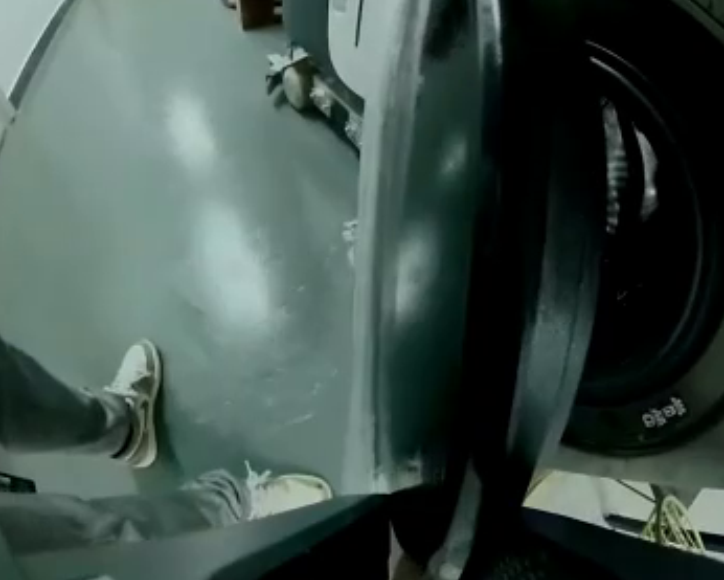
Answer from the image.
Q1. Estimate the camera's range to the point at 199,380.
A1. Along the camera's viewing axis, the point at 199,380 is 68.1 cm out.

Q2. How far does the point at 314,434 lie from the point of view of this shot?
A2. The z-distance from the camera to the point at 314,434 is 63.9 cm.

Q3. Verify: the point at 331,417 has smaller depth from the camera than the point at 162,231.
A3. yes

